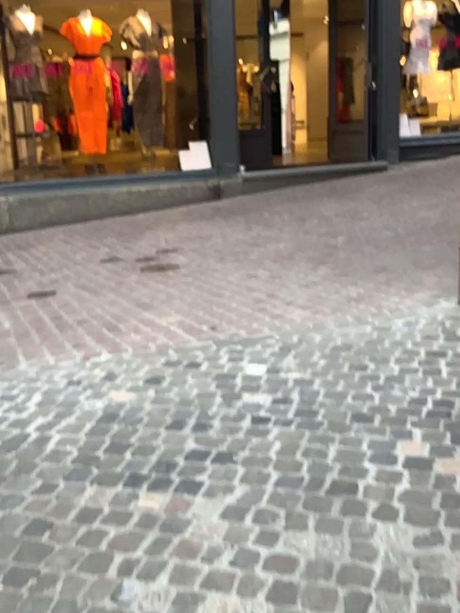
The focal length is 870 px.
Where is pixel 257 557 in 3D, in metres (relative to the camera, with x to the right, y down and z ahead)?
(0.08, 0.70, 2.43)

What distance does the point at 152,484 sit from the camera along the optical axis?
2850 mm

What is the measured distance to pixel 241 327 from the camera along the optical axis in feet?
14.2

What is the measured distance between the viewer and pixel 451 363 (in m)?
3.68

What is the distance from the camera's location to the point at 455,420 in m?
3.15

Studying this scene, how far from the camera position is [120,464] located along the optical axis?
299 cm

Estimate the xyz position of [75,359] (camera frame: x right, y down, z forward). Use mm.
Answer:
(-704, 242, 3974)

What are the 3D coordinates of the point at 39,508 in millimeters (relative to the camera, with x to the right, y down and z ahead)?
(-604, 642, 2756)

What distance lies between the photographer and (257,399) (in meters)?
3.43

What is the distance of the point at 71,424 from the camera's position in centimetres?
331

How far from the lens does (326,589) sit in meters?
2.28

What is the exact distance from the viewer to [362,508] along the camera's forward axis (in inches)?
103
